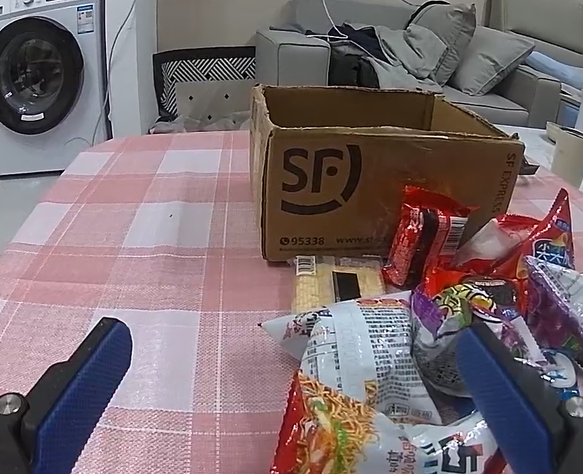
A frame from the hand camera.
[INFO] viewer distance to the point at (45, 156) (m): 1.737
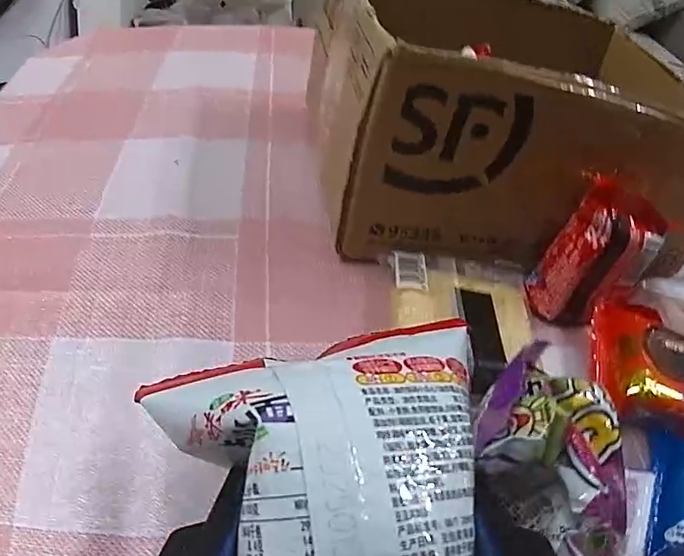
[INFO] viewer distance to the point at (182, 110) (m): 0.408
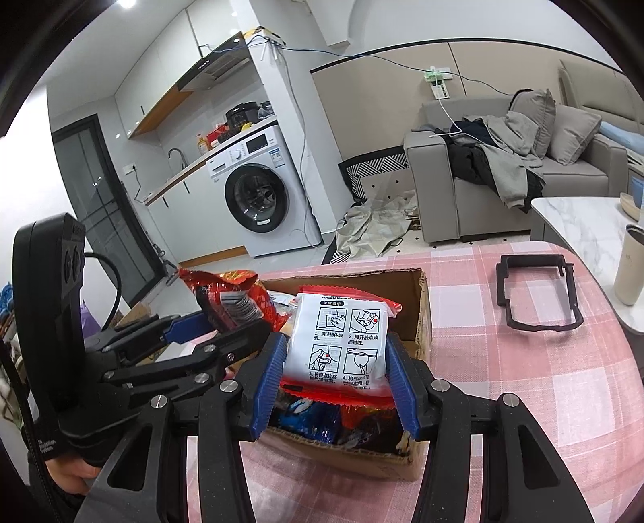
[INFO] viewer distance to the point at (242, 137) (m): 1.452
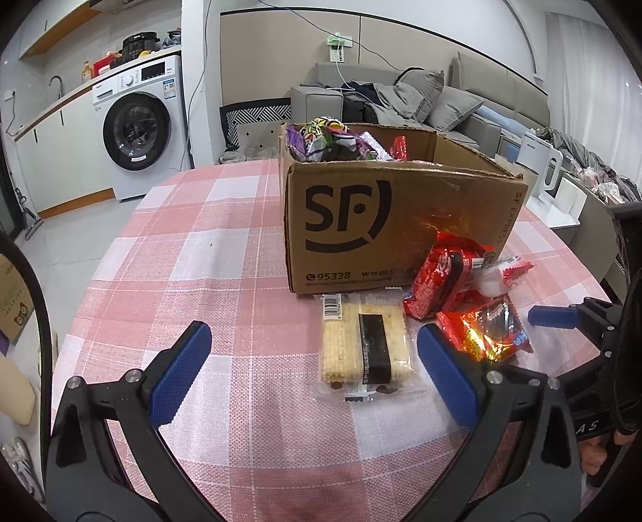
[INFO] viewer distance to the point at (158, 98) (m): 1.180
